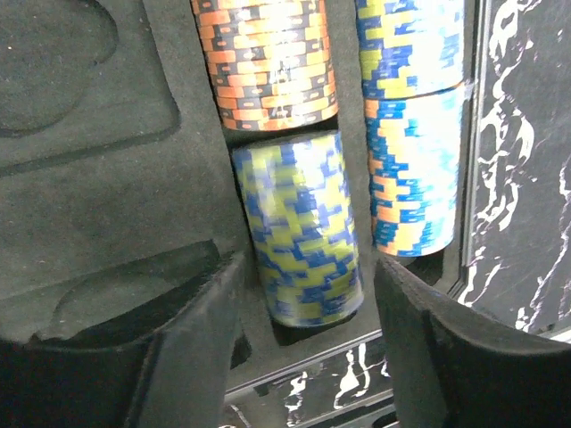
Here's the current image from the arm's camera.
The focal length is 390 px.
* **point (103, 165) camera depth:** 12.3 centimetres
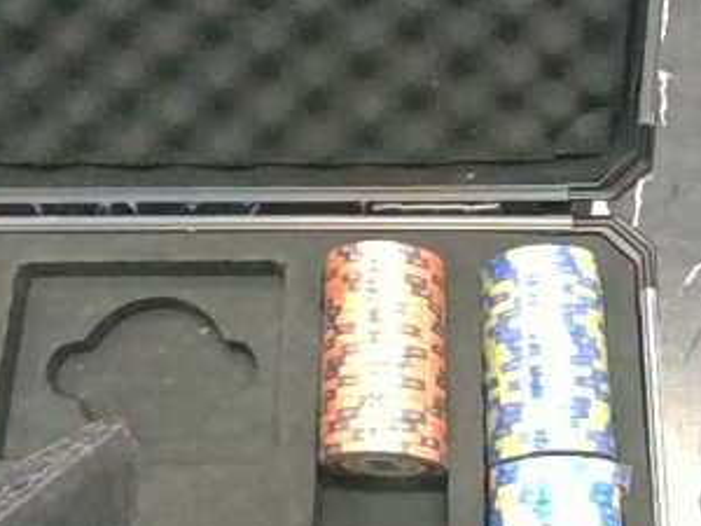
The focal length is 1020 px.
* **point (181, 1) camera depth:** 34.0 centimetres
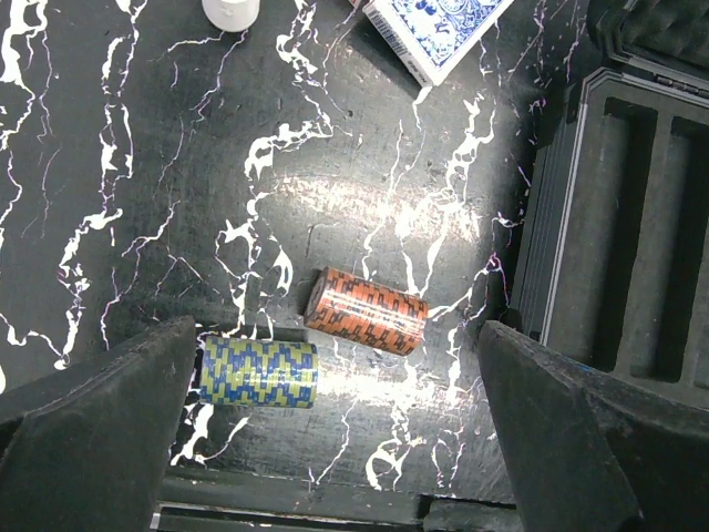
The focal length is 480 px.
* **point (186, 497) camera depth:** 31.6 centimetres
